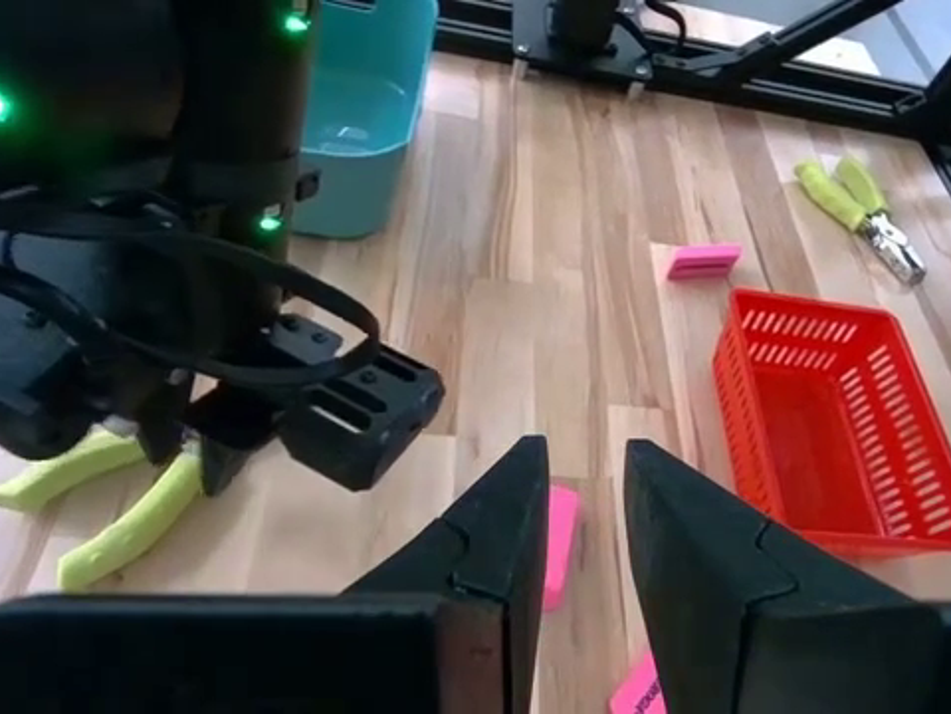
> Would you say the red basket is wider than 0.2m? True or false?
false
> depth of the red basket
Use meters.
The depth is 0.394m.
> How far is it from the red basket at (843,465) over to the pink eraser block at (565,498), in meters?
My estimate is 0.184m.
